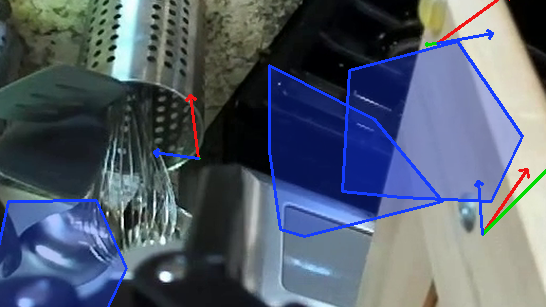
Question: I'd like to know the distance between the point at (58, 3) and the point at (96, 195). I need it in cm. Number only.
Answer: 23.9

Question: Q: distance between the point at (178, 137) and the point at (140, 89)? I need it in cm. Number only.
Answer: 6.0

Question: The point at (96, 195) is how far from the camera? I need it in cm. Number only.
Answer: 67.1

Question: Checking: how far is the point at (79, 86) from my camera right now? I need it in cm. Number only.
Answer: 57.5

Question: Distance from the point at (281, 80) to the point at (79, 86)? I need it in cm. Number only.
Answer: 33.3

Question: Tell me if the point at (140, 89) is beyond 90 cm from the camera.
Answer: nope

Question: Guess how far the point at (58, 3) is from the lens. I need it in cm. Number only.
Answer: 80.1

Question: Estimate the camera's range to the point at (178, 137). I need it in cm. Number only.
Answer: 70.2

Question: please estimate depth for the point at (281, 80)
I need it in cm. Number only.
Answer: 87.0

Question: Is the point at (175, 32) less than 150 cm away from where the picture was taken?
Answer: yep

